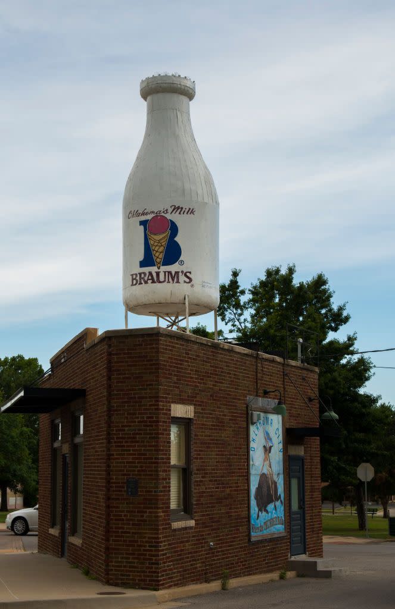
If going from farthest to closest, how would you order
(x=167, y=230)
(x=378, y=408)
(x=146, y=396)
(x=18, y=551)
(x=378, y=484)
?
(x=378, y=484) → (x=378, y=408) → (x=18, y=551) → (x=167, y=230) → (x=146, y=396)

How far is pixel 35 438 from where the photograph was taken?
69.9 metres

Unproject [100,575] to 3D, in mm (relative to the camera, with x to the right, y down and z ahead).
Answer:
(-1826, 5104, 14547)

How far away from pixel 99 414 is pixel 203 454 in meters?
2.28

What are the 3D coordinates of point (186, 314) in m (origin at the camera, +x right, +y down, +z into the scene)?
(-0.26, 0.24, 17.56)

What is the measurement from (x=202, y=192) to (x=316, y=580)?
9.48 meters

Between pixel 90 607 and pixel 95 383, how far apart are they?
15.1ft

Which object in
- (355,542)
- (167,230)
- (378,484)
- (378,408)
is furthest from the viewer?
(378,484)

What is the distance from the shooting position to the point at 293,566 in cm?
1889

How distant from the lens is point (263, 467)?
18.3 m

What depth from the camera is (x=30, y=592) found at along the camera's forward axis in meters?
13.7

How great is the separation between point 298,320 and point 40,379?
20121 millimetres

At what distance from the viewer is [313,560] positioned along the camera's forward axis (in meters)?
19.0

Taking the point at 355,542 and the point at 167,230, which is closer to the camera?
the point at 167,230

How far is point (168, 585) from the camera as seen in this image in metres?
14.1

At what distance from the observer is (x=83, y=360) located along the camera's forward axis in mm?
17172

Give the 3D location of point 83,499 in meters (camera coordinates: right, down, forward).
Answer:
(-2.42, 4.14, 16.34)

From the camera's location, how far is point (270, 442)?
1883 centimetres

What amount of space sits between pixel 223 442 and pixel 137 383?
2929 mm

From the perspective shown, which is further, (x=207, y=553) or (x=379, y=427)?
(x=379, y=427)

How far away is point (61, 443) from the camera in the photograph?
792 inches

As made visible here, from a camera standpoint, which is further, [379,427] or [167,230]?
[379,427]

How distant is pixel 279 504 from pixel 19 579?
6609mm
